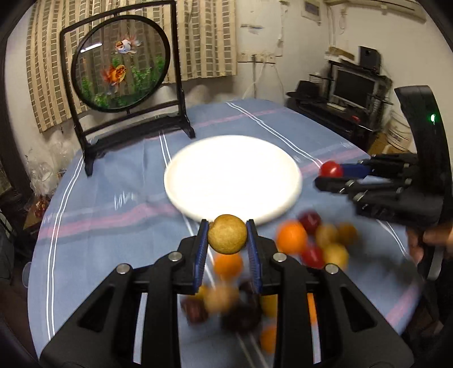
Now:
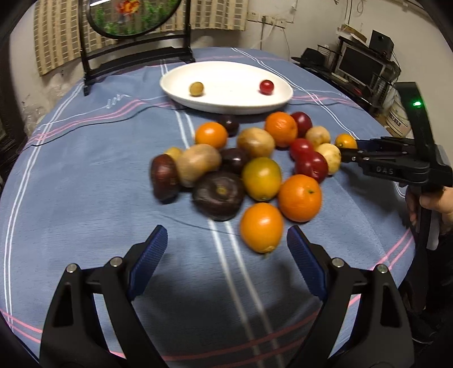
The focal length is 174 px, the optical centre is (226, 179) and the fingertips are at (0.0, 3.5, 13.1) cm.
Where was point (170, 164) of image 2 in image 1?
[199, 305]
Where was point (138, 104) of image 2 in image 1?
[146, 211]
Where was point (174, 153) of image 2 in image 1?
[201, 292]
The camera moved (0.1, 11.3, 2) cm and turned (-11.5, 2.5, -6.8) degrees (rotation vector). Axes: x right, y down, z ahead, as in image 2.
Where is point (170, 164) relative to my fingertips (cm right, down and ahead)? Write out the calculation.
Match in image 1: (199, 305)
Lens distortion: too large to triangulate
Depth ≈ 14.3 cm
Right of the camera ≈ -4.8 cm
Down from the camera ≈ -1.3 cm
Offset = (right, down, depth) - fingertips = (-4.8, -1.3, 14.3) - (0.0, 3.5, 13.1) = (-4.8, -4.8, 1.2) cm
If I closed now, would that point be between the fingertips? no
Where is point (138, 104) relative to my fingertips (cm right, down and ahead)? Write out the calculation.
Match in image 1: (146, 211)
Lens distortion: too large to triangulate
Depth ≈ 25.1 cm
Right of the camera ≈ -14.9 cm
Down from the camera ≈ -12.9 cm
Offset = (right, down, depth) - fingertips = (-14.9, -12.9, 25.1) - (0.0, 3.5, 13.1) = (-14.9, -16.4, 12.0) cm
If I closed now, would that point be between the fingertips? no
